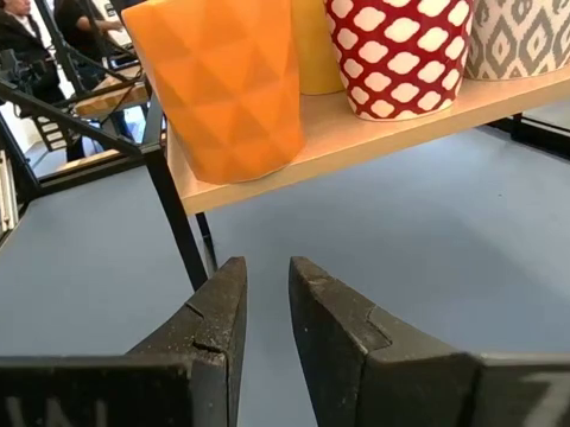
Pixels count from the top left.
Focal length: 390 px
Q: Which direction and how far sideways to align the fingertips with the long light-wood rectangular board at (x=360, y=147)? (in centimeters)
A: Right 5.6 centimeters.
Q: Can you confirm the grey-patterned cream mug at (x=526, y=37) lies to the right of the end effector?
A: Yes.
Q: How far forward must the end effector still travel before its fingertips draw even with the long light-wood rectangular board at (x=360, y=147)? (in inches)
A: 4.8 inches.
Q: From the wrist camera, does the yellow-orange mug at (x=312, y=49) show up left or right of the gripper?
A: Right.
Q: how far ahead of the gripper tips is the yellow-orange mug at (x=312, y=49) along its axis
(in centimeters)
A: 22.3 centimeters.
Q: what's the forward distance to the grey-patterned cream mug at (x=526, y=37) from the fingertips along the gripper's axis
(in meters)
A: 0.153 meters.
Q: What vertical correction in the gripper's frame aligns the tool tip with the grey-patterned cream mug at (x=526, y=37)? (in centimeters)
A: Up 7.5 centimeters.
